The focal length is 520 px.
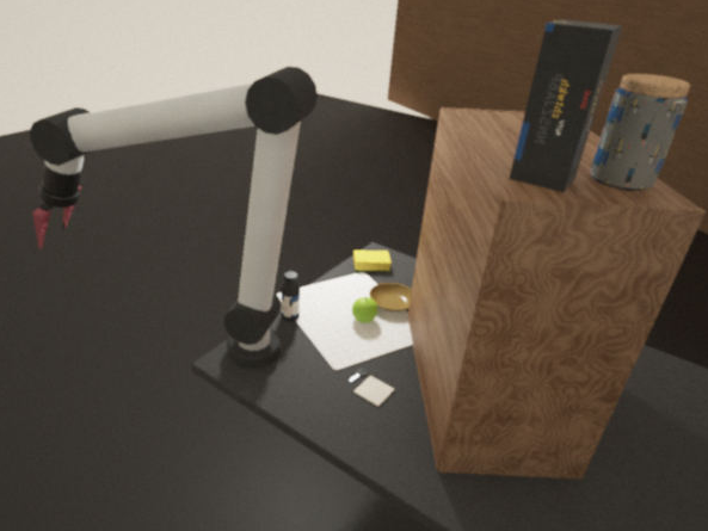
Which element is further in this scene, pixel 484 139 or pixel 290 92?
pixel 484 139

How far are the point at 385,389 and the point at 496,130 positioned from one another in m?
0.570

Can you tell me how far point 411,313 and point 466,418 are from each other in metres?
0.442

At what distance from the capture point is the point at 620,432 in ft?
3.576

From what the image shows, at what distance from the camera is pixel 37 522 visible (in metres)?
1.579

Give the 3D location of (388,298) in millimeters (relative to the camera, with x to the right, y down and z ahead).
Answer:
(93, 90, 1423)

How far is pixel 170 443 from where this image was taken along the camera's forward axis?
6.158 ft

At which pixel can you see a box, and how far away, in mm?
[562, 102], 684 mm

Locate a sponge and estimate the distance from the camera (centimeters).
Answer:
(371, 261), 152.8 centimeters

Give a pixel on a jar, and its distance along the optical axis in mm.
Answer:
(639, 131), 708 mm

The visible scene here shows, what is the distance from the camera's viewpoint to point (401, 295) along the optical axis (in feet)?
4.714

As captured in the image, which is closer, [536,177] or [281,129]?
[536,177]

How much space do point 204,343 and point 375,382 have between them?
4.674ft

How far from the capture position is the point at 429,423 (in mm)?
1050

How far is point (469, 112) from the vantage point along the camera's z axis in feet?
3.517

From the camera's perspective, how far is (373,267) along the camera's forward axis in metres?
1.537

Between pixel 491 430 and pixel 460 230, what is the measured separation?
344mm

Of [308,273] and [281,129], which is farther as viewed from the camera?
[308,273]

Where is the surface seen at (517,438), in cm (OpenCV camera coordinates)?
(28.1, 29.8, 92.1)

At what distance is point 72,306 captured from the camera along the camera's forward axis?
8.261 feet

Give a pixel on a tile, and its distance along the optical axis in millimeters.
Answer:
(374, 390), 1124 millimeters
